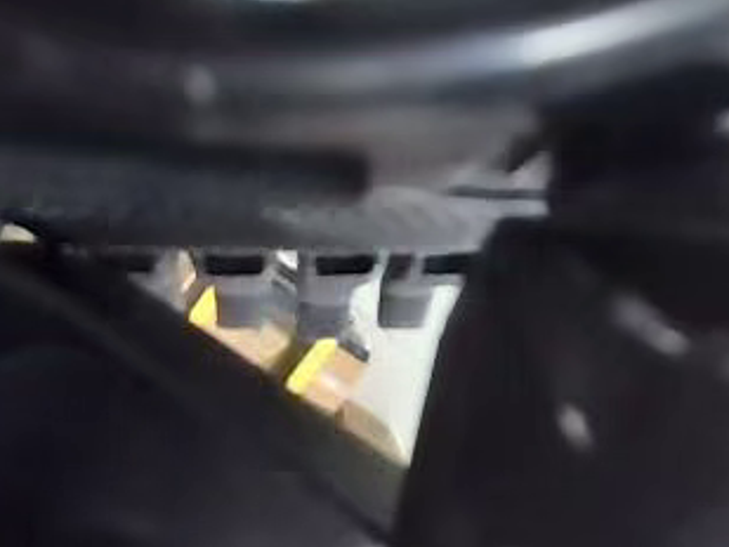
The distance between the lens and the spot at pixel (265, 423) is 9 cm.
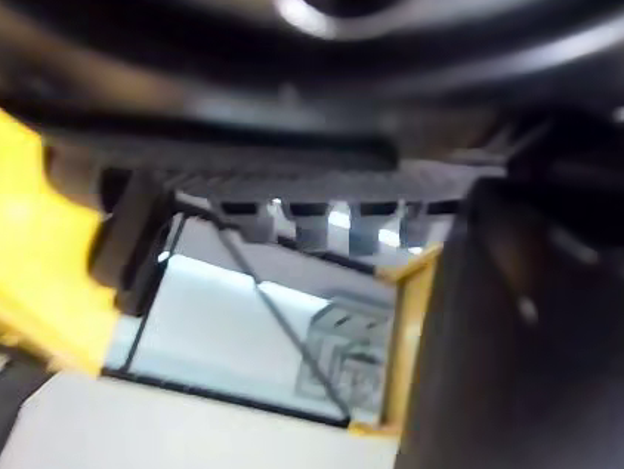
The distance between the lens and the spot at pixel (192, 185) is 8 cm.
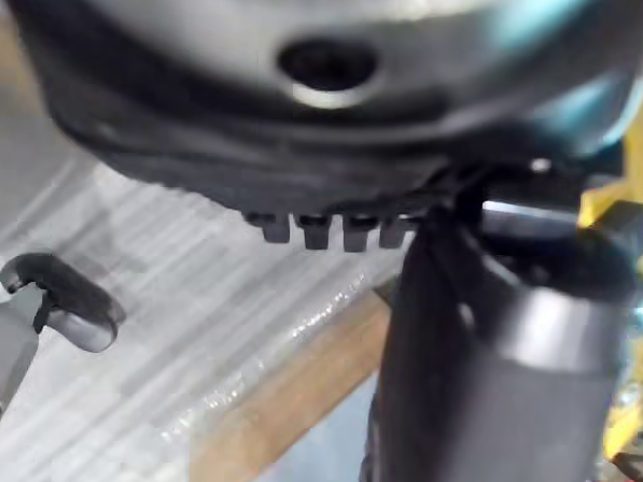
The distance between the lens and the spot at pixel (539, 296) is 4 cm.
